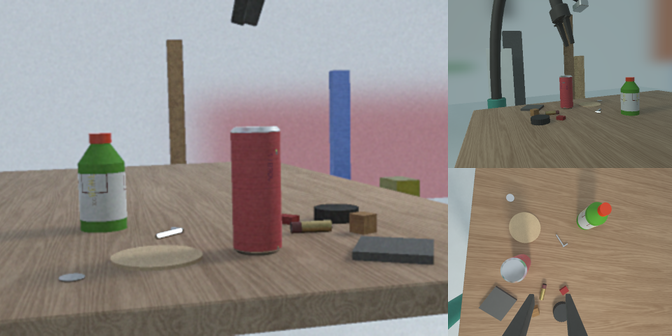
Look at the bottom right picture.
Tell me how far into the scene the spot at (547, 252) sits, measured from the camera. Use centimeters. 38.5 cm.
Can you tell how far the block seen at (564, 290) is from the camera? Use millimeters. 389 mm.
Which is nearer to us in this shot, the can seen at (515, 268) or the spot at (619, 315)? The can seen at (515, 268).
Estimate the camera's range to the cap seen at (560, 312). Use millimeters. 381 mm.
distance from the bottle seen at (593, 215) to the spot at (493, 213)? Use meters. 0.292 m.
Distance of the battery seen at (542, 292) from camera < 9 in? No.
